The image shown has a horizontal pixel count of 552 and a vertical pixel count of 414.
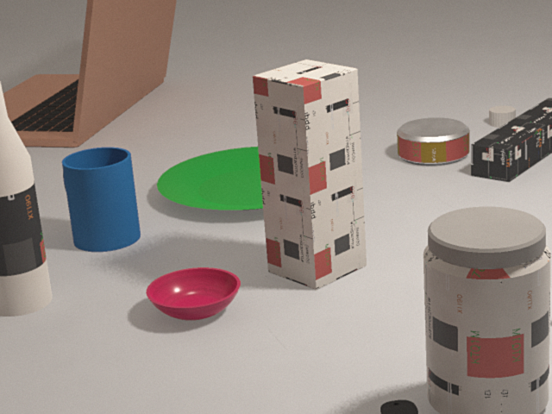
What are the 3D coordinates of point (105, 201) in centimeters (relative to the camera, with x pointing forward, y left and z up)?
(115.6, 17.0, 0.6)

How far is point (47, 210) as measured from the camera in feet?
4.257

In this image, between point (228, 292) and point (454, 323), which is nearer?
point (454, 323)

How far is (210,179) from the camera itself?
4.408 ft

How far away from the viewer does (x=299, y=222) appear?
41.01 inches

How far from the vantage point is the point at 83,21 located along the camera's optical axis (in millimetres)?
2289

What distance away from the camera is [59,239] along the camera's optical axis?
3.985ft

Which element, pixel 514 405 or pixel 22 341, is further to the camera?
pixel 22 341

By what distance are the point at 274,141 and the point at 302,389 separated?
0.246 meters

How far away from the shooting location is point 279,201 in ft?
3.455

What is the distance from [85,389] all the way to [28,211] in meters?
0.192

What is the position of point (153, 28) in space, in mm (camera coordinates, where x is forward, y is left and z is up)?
(1675, 178, 258)

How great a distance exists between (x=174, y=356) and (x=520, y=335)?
0.302m

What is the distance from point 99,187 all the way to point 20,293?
0.510 feet

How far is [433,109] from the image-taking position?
1.554 metres

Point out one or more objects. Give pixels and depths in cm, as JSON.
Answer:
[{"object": "laptop", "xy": [105, 78], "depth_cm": 154.1}, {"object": "box", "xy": [310, 171], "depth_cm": 101.4}]

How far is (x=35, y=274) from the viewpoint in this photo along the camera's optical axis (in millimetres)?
1045

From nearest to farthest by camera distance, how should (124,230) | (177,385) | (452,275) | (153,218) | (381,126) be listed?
(452,275)
(177,385)
(124,230)
(153,218)
(381,126)
